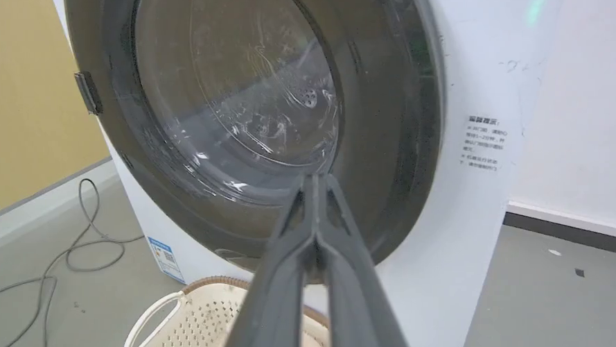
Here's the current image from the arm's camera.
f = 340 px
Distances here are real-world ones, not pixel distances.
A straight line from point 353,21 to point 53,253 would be 1.022 metres long.
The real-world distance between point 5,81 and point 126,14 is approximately 0.755 metres.
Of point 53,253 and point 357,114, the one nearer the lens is point 357,114.
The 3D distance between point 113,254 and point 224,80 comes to 0.676 metres.
